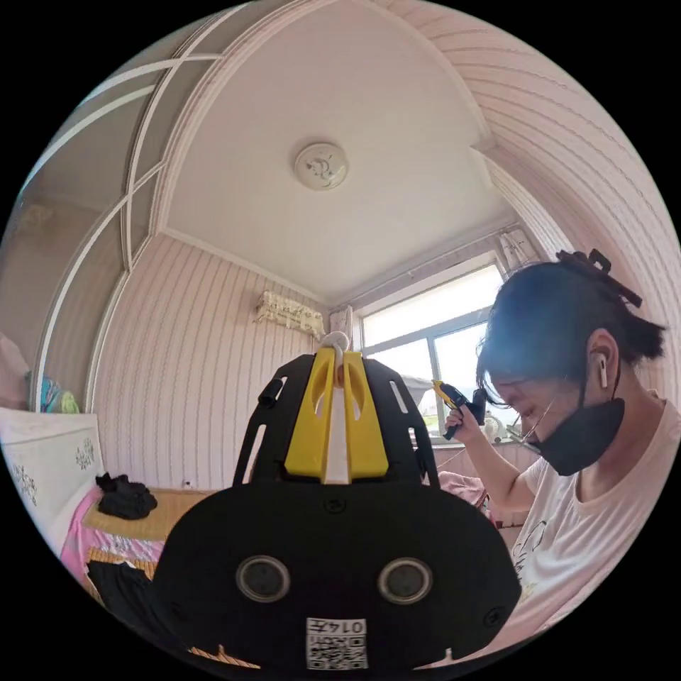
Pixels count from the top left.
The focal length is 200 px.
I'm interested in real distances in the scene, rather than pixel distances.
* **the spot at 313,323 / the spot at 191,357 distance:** 6 ft
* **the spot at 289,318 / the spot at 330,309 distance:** 3 ft
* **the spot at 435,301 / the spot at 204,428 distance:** 10 ft
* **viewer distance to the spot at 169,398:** 5 ft
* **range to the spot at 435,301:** 8 ft
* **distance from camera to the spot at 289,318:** 9 ft
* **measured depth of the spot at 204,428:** 5 ft
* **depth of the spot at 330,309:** 11 ft
